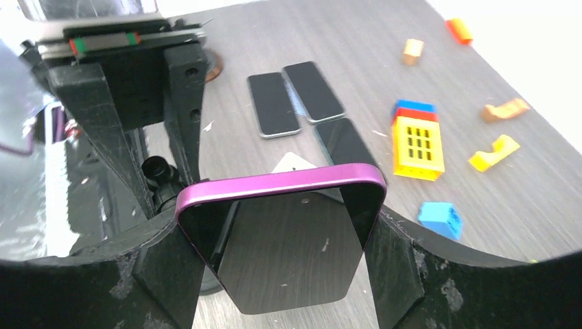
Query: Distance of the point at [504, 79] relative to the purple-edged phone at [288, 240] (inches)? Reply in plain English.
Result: The distance from the purple-edged phone at [288, 240] to the point at [504, 79] is 27.2 in.
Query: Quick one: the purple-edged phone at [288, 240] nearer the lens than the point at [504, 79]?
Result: Yes
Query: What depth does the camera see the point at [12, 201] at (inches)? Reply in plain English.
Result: The point at [12, 201] has a depth from the camera of 16.1 in.
